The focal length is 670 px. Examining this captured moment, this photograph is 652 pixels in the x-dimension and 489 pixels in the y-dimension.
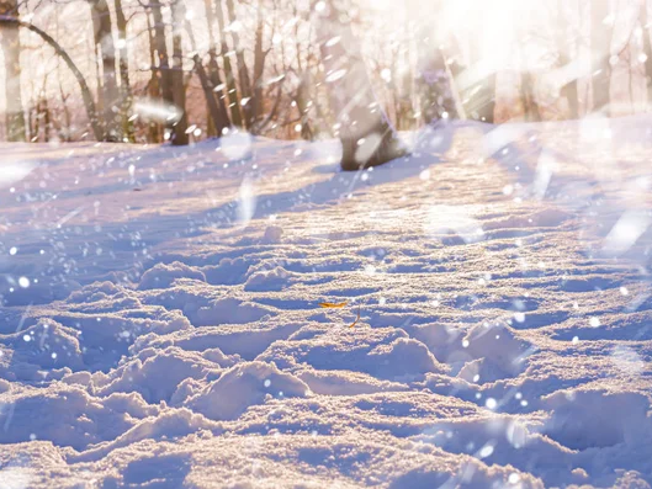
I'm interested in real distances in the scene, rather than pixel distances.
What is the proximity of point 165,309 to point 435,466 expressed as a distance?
1651 mm

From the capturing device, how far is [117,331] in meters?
2.58

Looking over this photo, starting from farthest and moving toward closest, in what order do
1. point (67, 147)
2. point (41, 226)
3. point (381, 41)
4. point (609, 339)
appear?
point (381, 41)
point (67, 147)
point (41, 226)
point (609, 339)

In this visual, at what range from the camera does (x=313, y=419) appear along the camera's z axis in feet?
5.76

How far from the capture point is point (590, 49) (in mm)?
16559

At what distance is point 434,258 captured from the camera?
3486 millimetres

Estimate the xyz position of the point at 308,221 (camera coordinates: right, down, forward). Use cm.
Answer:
(-13, -17, 482)

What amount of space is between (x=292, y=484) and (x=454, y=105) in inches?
428

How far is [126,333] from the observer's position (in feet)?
8.39

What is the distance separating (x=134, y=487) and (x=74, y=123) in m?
39.5

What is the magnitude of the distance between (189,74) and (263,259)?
1559cm

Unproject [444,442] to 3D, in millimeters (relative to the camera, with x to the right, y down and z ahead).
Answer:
(286, 480, 1613)

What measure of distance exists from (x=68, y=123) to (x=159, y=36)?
2929 cm

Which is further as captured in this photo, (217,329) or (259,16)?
(259,16)

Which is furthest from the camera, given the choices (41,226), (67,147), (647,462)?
(67,147)

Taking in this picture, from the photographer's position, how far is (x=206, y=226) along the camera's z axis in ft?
15.8

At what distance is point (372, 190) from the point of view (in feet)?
21.0

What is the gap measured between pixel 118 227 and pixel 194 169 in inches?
179

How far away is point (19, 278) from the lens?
3314 mm

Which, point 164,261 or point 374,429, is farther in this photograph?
point 164,261

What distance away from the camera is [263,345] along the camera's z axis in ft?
7.80

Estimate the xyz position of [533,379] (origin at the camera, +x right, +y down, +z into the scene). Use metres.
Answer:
(0.59, 0.39, 1.92)

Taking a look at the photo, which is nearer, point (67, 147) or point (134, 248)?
point (134, 248)
